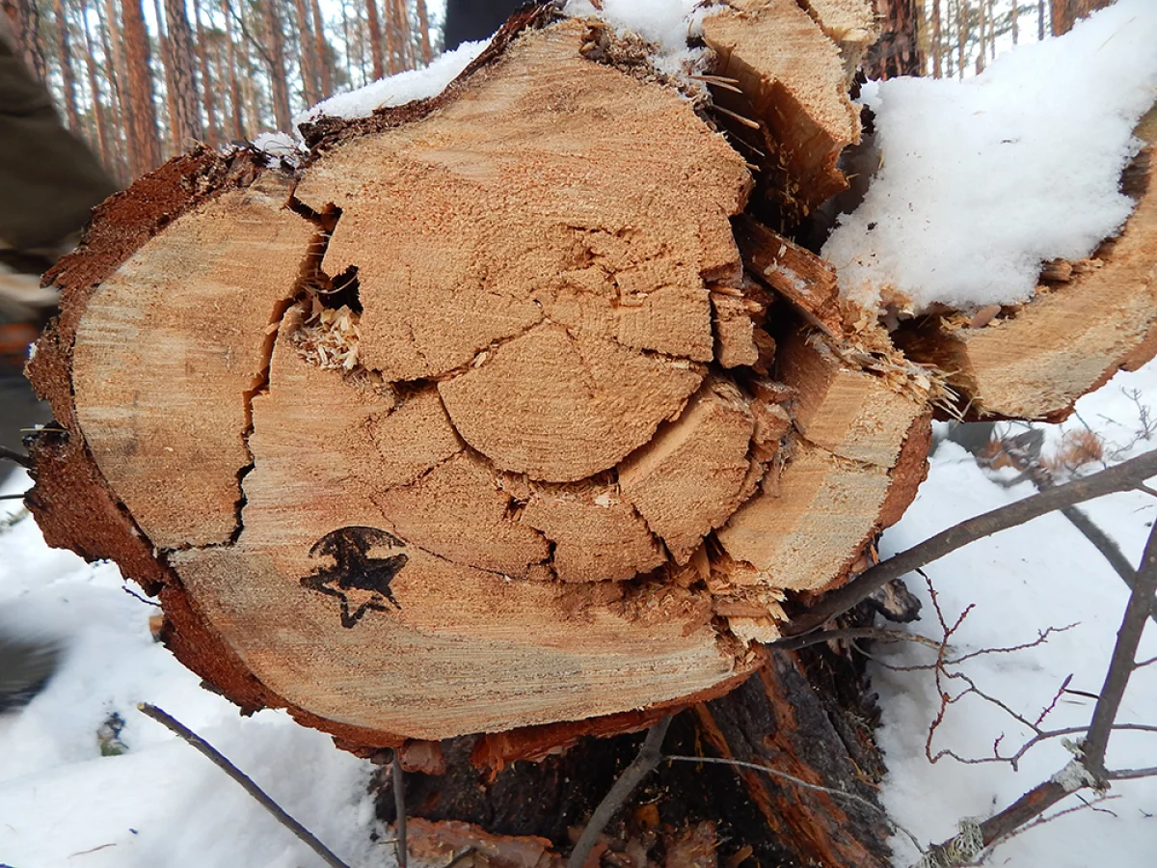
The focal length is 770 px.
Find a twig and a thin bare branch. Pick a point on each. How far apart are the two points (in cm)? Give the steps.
Twig: at (804, 786), depth ≈ 36.9 cm
Thin bare branch: at (855, 635), depth ≈ 34.3 cm
Offset in the image plane ≈ 8.1 cm
Depth offset = 36.9 - 34.3 = 2.6 cm
Total distance = √(offset in the image plane² + depth offset²) = √(8.1² + 2.6²) = 8.5 cm
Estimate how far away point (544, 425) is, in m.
0.256
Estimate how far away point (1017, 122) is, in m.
0.249
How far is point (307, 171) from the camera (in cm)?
24.5
